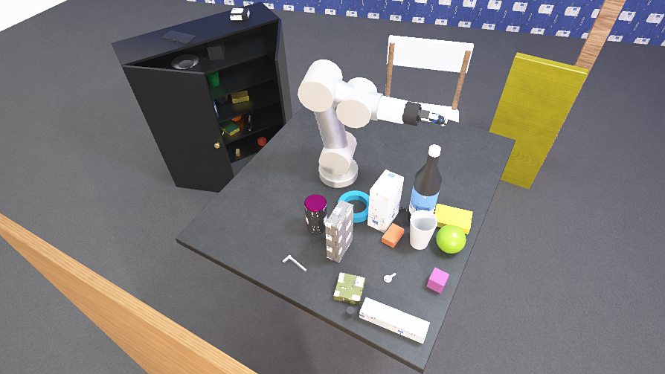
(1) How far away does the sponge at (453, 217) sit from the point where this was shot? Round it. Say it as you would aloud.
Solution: One hundred twenty-eight centimetres.
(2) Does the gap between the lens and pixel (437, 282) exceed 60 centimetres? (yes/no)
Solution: Yes.
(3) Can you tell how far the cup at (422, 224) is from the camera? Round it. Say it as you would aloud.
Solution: One hundred twenty-four centimetres.
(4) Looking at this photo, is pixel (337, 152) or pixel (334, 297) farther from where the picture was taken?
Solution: Pixel (337, 152).
